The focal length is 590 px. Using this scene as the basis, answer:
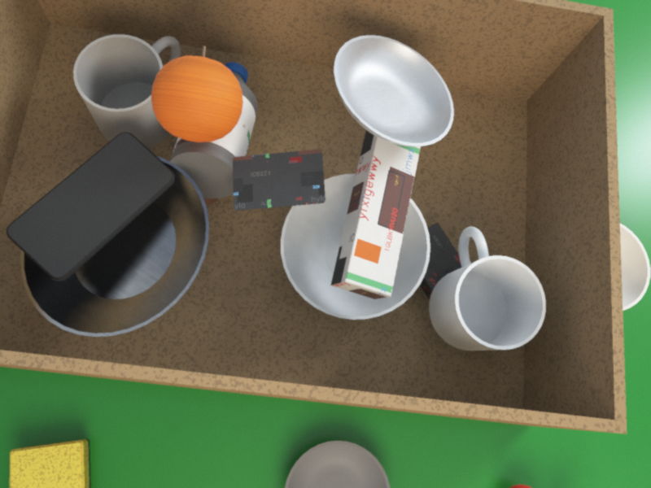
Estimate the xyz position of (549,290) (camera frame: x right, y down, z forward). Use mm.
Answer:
(232, 48, 606)

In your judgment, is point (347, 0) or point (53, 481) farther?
point (347, 0)

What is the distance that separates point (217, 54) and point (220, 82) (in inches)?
8.95

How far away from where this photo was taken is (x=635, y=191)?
0.719 meters

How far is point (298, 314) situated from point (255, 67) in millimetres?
300

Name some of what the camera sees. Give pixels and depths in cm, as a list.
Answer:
- phone [90,206]: 52.8 cm
- mug [487,301]: 62.7 cm
- box [376,218]: 55.1 cm

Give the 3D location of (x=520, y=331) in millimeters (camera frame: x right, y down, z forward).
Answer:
(191, 86, 572)

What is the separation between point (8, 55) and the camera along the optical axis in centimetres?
59.5

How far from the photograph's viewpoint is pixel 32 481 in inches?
21.15

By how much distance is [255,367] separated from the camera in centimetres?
60.9

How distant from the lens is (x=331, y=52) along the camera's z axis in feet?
2.225

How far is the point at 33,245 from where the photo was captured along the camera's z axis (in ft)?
1.673

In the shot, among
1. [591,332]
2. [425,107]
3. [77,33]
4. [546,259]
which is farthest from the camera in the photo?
[77,33]

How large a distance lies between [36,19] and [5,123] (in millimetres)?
129

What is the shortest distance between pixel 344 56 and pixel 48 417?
454 millimetres

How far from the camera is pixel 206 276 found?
24.70 inches

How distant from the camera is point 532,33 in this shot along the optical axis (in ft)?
1.997

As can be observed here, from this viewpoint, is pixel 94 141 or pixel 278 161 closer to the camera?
pixel 278 161
